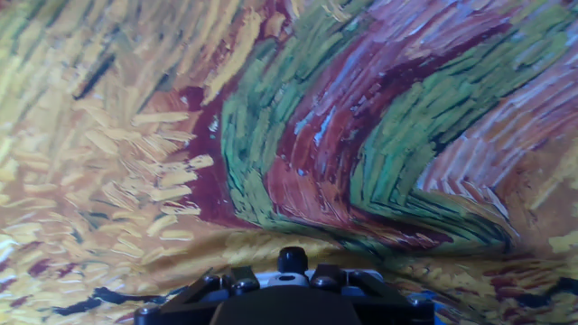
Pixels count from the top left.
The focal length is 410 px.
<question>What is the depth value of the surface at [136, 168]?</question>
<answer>41.5 cm</answer>
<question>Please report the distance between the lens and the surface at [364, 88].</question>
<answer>40.6 cm</answer>
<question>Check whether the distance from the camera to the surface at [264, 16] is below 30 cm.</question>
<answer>No</answer>
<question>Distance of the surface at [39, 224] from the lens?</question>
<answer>41.9 cm</answer>
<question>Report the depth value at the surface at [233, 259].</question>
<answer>39.9 cm</answer>
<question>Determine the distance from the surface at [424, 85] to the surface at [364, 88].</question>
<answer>5.9 cm</answer>
